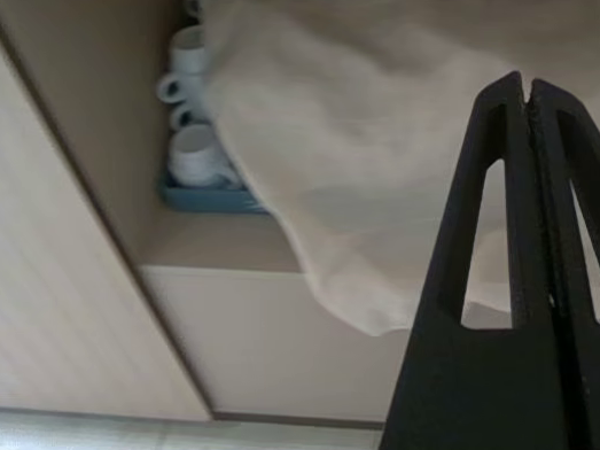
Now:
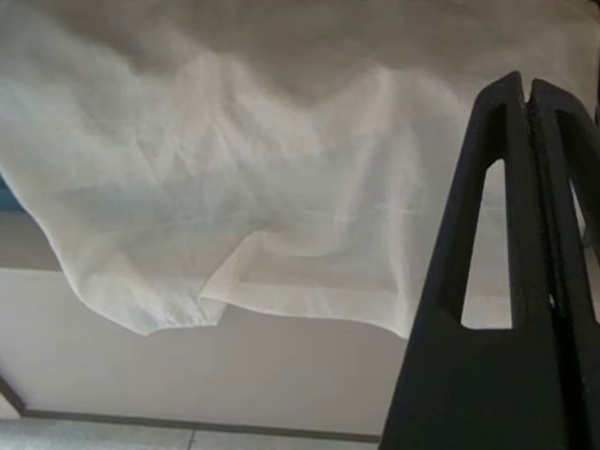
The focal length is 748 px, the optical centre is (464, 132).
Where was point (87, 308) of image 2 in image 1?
[315, 309]
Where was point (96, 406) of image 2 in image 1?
[286, 408]
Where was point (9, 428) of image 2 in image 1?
[192, 430]
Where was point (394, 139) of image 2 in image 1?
out of view
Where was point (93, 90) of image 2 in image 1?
[338, 90]
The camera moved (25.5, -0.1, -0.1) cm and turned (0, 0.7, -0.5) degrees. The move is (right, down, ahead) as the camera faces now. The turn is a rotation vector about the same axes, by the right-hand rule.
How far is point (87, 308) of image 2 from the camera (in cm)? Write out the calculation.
Same point in image 1: (315, 309)
Lens distortion: small
Corrected for the turn = (315, 309) rotated by (0, -0.7, 0.5) degrees = (304, 308)
Parallax in x = 304 − 87 = 217 px
Pixels from centre = 304 − 464 = -160 px
Depth = (focal length × move right − pixels from centre × move ahead) ÷ parallax = (748 × 25.5 − (-160) × (-0.1)) ÷ 217 = (19074 − 16) ÷ 217 = 19058 ÷ 217 = 87.8 cm
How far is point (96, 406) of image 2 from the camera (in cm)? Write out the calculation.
Same point in image 1: (286, 408)
Lens distortion: small
Corrected for the turn = (286, 408) rotated by (0, -0.7, 0.5) degrees = (274, 407)
Parallax in x = 274 − 96 = 178 px
Pixels from centre = 274 − 464 = -190 px
Depth = (focal length × move right − pixels from centre × move ahead) ÷ parallax = (748 × 25.5 − (-190) × (-0.1)) ÷ 178 = (19074 − 19) ÷ 178 = 19055 ÷ 178 = 107.1 cm
